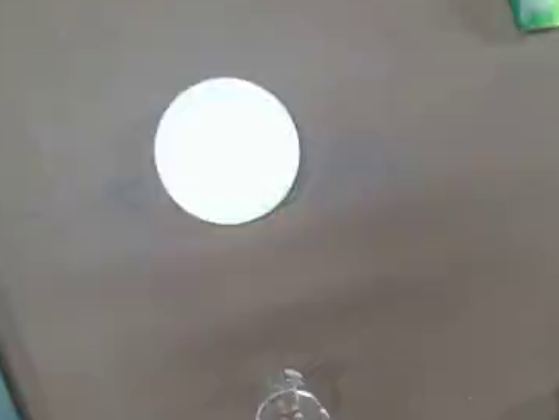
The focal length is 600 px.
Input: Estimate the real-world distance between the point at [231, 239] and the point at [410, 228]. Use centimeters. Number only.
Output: 16.9
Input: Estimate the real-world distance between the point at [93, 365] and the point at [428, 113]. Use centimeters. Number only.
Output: 39.3
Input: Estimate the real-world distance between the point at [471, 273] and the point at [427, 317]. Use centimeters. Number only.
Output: 6.1
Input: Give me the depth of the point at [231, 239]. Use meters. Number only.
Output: 0.554
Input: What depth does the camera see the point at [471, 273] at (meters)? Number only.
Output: 0.573
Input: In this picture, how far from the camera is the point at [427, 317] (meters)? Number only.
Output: 0.573
